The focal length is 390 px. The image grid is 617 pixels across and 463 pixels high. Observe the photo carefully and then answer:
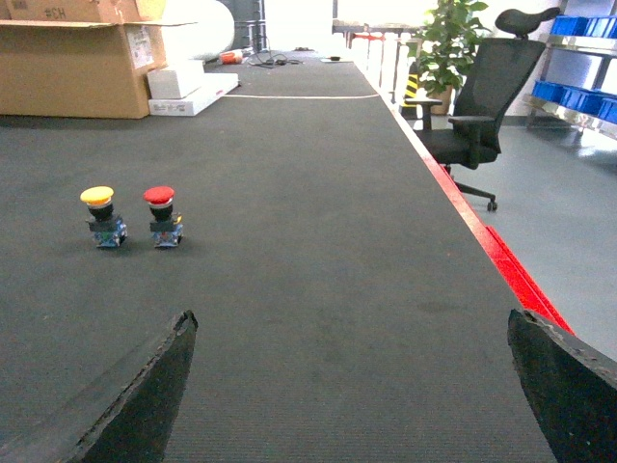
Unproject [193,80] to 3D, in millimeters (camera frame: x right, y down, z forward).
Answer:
(-392, -512, 1232)

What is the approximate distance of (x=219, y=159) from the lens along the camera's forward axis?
33.32 inches

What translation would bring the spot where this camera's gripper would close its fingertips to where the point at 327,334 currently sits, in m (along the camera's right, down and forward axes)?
(0.002, 0.072, 0.291)

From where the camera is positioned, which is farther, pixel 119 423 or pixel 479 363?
pixel 479 363

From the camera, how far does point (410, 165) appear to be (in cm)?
83.9

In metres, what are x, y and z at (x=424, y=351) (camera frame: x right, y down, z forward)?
(0.105, 0.108, 0.376)

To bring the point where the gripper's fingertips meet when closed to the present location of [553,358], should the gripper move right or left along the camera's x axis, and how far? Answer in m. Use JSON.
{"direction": "right", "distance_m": 0.041}

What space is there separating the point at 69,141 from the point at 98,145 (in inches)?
3.55

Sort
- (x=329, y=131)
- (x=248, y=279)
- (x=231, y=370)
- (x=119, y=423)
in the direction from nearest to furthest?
1. (x=119, y=423)
2. (x=231, y=370)
3. (x=248, y=279)
4. (x=329, y=131)

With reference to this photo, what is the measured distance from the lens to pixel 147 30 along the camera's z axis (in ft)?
3.64

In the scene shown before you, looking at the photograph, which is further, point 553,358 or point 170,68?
point 170,68

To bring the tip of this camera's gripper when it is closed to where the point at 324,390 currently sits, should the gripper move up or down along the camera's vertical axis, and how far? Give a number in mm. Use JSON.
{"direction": "down", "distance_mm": 107}

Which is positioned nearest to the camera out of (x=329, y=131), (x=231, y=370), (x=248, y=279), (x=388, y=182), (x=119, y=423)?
(x=119, y=423)

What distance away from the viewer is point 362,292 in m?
0.45

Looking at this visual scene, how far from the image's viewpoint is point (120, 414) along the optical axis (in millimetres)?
67

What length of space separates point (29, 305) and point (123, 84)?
2.760ft

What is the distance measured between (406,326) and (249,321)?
16.4cm

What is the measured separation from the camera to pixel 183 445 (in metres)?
0.29

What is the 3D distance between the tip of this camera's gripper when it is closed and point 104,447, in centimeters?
5.9

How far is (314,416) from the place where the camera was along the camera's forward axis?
31.6 cm

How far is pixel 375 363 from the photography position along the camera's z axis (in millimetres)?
363

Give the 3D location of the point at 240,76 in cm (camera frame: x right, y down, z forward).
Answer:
(-35.5, -77.4, 182.0)

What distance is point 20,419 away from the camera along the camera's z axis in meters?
0.31

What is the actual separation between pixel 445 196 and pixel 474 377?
1.389 ft

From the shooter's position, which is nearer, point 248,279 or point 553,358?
point 553,358

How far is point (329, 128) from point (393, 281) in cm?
68.4

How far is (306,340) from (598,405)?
0.33 metres
